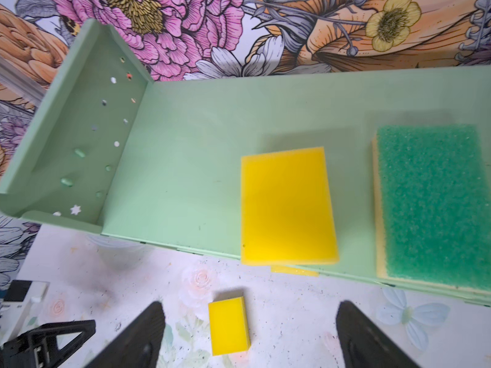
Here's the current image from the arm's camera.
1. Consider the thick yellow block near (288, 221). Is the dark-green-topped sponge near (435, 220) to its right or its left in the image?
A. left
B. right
B. right
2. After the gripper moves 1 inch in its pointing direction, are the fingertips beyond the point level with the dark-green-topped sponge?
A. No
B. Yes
A. No
